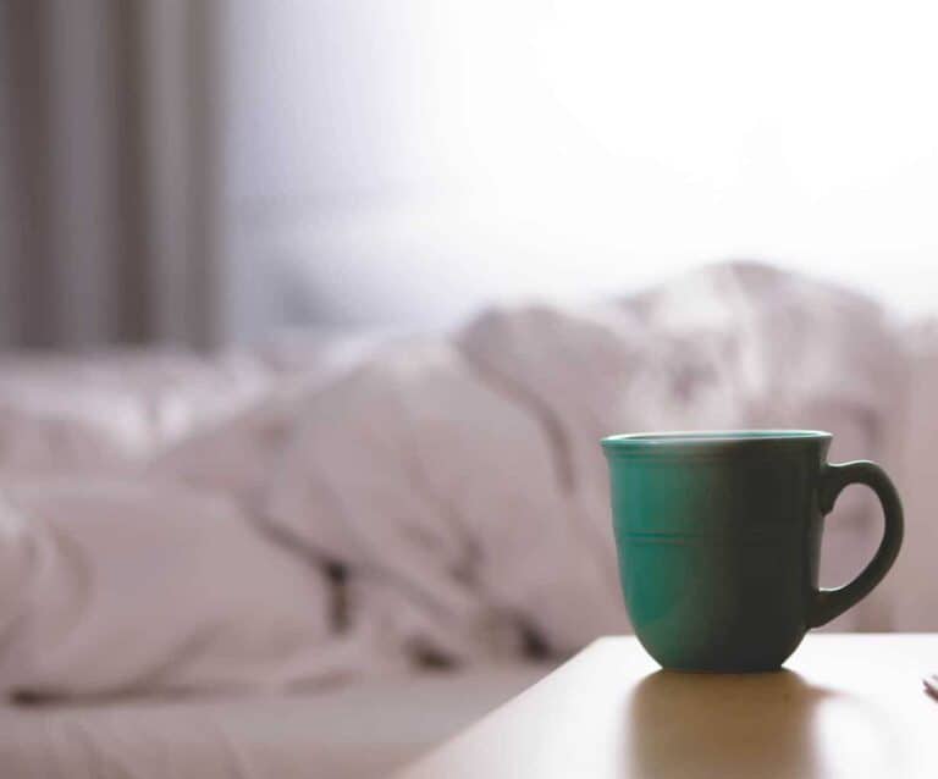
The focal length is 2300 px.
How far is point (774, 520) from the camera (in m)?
0.925
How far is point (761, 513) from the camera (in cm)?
92.3
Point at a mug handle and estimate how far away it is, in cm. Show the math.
Location: (887, 545)
Edge pixels: (842, 613), (871, 463)
Apparent span = √((871 − 842)² + (613 − 463)²) = 153 px
Real span ≈ 6.3 cm
Depth = focal length × real span ÷ apparent span = 2300 × 6.3 ÷ 153 = 94.7 cm
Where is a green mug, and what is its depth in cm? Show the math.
Location: (734, 542)
Edge pixels: (619, 557), (900, 518)
Apparent span = √((900 − 619)² + (557 − 518)²) = 284 px
Real span ≈ 11.5 cm
Depth = focal length × real span ÷ apparent span = 2300 × 11.5 ÷ 284 = 93.1 cm
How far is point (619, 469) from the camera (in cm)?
95.0
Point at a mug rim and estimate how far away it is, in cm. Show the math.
Location: (707, 438)
Edge pixels: (600, 441), (832, 436)
Apparent span = √((832 − 600)² + (441 − 436)²) = 232 px
Real span ≈ 9.4 cm
Depth = focal length × real span ÷ apparent span = 2300 × 9.4 ÷ 232 = 93.2 cm
